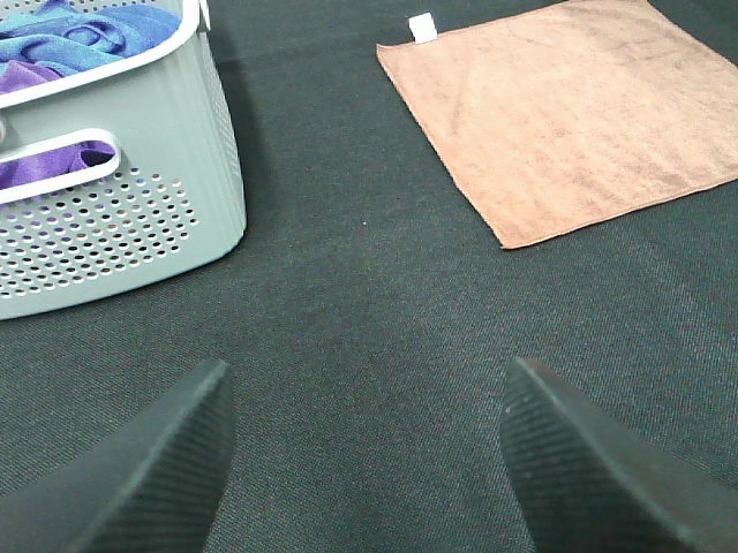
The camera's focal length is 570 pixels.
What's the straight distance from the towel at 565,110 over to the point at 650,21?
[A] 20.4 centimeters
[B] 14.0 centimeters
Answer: A
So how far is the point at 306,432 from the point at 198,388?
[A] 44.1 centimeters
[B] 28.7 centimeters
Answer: B
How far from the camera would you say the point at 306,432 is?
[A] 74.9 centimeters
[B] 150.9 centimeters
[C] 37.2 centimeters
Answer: C
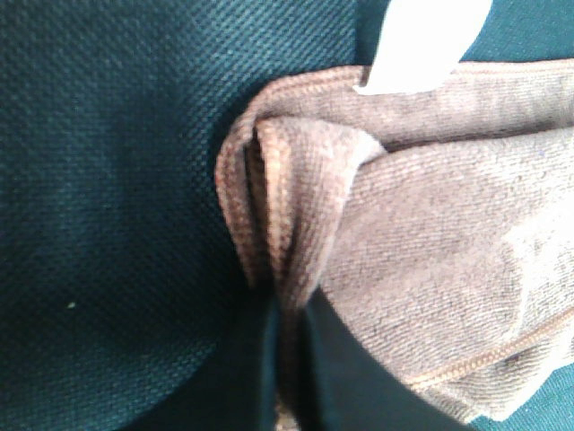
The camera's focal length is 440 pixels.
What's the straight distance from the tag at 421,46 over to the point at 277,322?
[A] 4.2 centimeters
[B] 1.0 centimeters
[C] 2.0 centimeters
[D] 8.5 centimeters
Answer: D
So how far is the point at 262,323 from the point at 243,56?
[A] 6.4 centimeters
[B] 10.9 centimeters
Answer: A
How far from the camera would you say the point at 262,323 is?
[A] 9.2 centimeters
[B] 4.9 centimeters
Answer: A
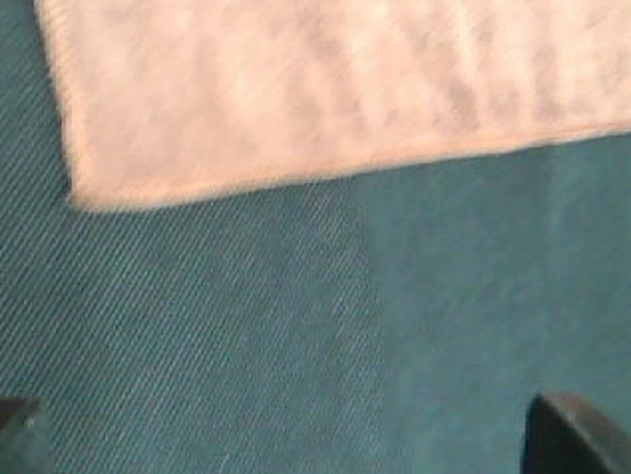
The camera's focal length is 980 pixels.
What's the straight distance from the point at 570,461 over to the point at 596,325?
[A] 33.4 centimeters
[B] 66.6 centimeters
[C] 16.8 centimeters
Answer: A
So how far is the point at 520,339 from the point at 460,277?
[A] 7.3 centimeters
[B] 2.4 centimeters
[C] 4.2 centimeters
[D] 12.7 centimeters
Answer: C
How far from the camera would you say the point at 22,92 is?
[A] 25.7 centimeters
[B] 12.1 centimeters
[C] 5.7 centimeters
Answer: A
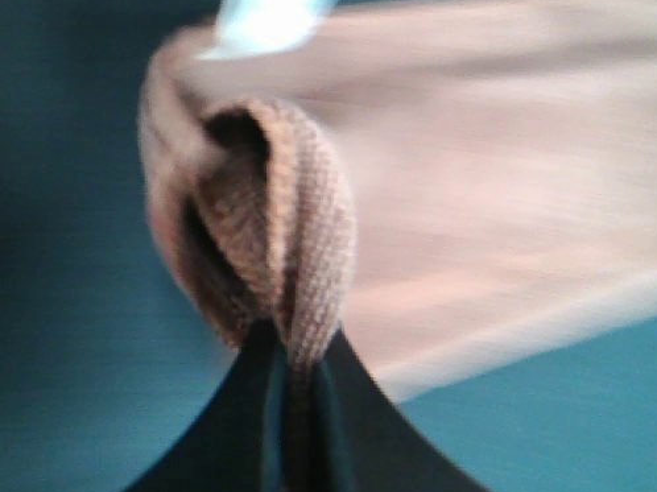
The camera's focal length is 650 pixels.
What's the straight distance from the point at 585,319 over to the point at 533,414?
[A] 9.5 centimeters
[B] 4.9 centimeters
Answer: B
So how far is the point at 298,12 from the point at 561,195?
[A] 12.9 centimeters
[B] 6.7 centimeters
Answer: A
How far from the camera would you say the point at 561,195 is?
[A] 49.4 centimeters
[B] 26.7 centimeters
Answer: B
